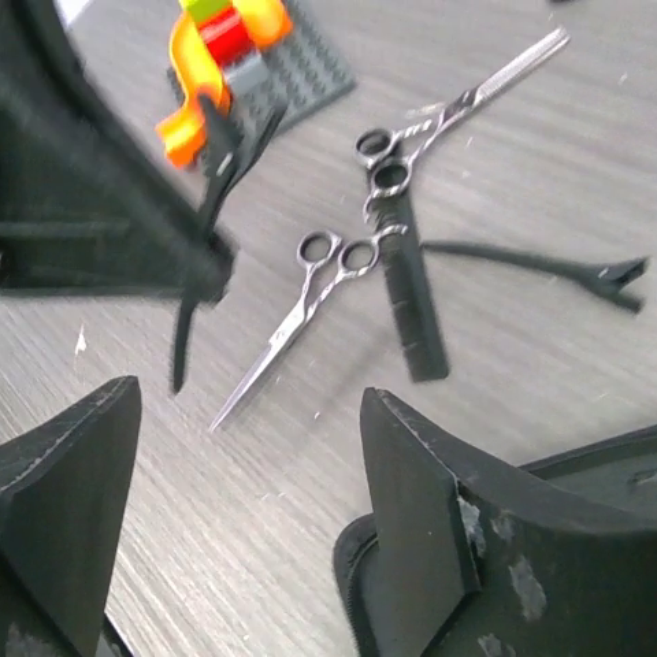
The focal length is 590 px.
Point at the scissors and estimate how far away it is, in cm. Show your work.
Pixel: (392, 167)
Edges: (370, 170), (568, 38)
Size in the image = √((568 - 370)² + (170 - 38)²) = 238 px
Real size ≈ 14.6 cm
Depth = focal length · real size / size in the image = 590 · 14.6 / 238 = 36.2 cm
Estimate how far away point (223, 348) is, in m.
0.387
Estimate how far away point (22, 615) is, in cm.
8.3
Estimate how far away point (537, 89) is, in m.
0.361
